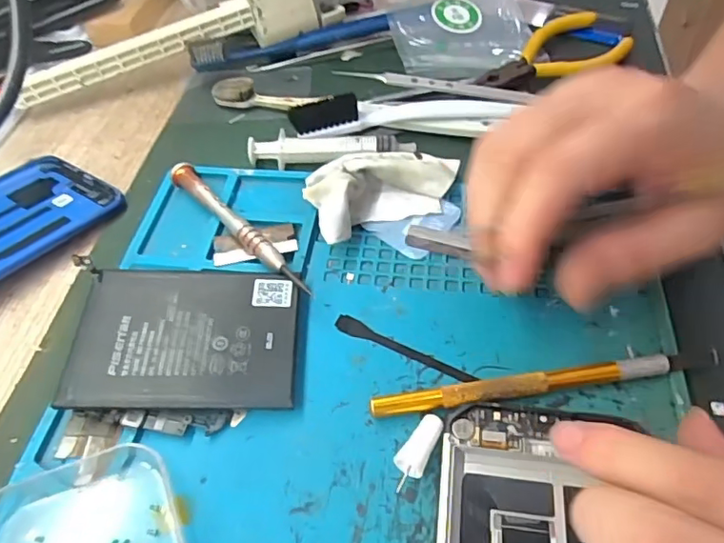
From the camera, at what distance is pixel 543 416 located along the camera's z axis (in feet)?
0.665

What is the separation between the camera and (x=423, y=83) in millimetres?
315

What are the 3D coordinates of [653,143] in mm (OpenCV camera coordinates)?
(99, -43, 187)

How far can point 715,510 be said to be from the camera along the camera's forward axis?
0.136 m

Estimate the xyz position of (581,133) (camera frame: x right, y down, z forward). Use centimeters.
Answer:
(7.5, -4.7, 18.8)

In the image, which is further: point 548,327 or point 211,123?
point 211,123

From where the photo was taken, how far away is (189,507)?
19.6cm

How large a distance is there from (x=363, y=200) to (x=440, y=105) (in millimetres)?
74

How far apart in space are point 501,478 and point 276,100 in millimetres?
247

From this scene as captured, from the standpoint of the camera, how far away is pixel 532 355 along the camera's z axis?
22.6cm

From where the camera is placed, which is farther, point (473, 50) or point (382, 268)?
point (473, 50)

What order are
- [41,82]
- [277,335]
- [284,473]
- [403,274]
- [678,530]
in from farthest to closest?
1. [41,82]
2. [403,274]
3. [277,335]
4. [284,473]
5. [678,530]

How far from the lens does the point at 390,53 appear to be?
1.211ft

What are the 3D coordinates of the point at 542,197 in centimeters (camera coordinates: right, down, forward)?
(6.2, -2.5, 18.8)

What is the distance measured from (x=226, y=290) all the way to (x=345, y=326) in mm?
54

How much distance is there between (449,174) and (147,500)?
198 millimetres

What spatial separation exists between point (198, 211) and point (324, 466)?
148mm

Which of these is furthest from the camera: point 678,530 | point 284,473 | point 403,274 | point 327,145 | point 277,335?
point 327,145

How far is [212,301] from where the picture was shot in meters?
0.236

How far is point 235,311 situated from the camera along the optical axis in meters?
0.234

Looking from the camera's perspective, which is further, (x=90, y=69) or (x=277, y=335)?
(x=90, y=69)

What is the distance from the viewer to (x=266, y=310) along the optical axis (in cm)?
23.6

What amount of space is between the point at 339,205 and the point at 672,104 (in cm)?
14.0
